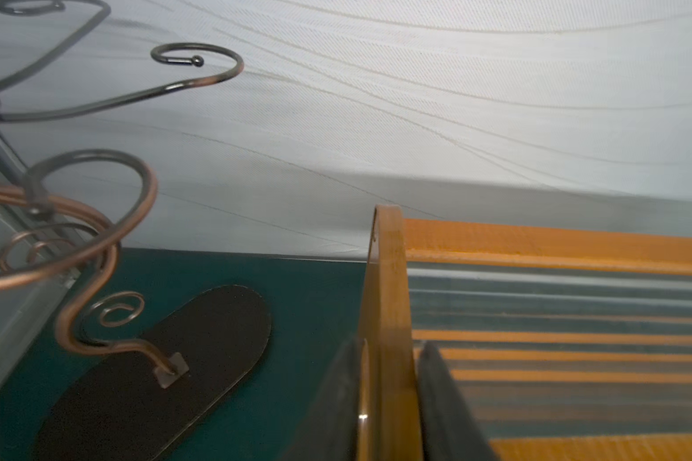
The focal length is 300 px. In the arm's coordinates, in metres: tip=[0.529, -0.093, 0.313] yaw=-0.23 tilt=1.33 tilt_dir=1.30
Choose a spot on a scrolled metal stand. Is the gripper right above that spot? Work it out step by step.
Scrolled metal stand: at (73, 440)
Where the gripper would land: (390, 359)
Gap right in the image ≈ -0.254 m
Gap up in the image ≈ 0.029 m (as if seen from straight overhead; perspective puts the point's pixel below the landing spot)
Image right, in the arm's axes = (cos(yaw), sin(yaw)) = (cos(-0.23), sin(-0.23)) = (0.974, -0.228)
Image up, in the arm's axes = (-sin(yaw), cos(yaw)) = (0.228, 0.974)
Move = gap right × image right + gap up × image up = -0.254 × (0.974, -0.228) + 0.029 × (0.228, 0.974) = (-0.241, 0.086) m
New position = tip + move = (0.529, -0.093) + (-0.241, 0.086) = (0.288, -0.007) m
Length of the move = √((-0.241)² + 0.086²) = 0.256 m
Lined up (within 0.02 m)? 0.256 ≥ 0.02, so no
